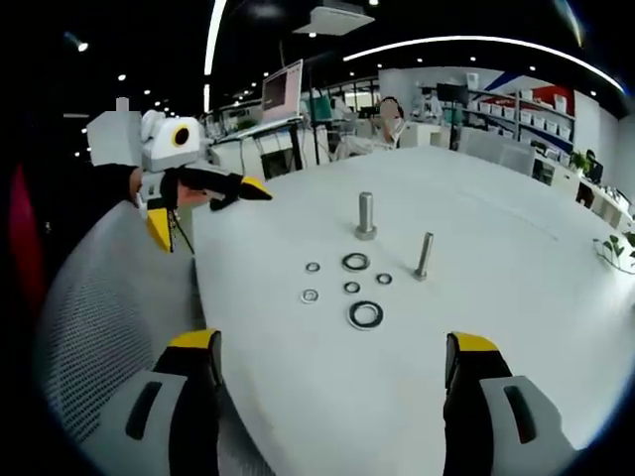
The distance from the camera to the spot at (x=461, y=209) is 35.6 centimeters.
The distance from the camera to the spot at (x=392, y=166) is 62.4 centimeters.
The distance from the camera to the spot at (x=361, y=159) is 72.5 centimeters.
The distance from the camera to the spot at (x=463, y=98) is 221.3 centimeters.
